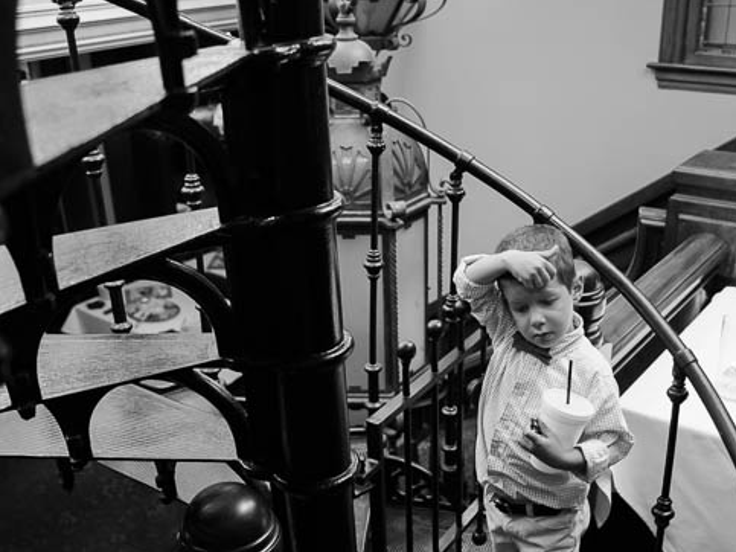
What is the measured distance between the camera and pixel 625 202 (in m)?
4.23

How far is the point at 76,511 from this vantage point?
3.12 metres

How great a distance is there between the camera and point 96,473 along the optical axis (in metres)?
3.36

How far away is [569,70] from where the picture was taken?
14.5 feet

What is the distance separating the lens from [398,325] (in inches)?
118

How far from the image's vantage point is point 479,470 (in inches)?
62.3

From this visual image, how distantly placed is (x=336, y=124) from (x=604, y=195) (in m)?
2.25

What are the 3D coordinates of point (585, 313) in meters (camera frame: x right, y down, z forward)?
(0.46, 0.08, 1.71)

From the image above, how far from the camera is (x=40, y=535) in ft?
9.78

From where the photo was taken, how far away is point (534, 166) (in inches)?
184

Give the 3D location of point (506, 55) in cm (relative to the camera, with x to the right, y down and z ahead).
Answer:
(77, -122, 461)

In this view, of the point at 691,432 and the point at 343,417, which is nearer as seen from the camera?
the point at 343,417

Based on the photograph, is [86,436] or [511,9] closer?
[86,436]

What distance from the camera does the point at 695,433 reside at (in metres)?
1.82

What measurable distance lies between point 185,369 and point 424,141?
87 centimetres

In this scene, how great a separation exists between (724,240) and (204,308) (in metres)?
2.20

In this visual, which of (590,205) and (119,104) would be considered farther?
(590,205)

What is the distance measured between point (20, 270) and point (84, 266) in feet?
0.23

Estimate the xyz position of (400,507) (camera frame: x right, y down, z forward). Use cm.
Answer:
(10, 74, 258)

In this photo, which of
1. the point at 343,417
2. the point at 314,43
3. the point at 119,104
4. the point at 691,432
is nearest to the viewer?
the point at 119,104

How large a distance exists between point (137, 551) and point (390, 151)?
1.66 metres

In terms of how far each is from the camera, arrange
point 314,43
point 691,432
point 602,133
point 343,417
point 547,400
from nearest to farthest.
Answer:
point 314,43
point 343,417
point 547,400
point 691,432
point 602,133

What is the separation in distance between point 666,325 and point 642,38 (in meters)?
2.98
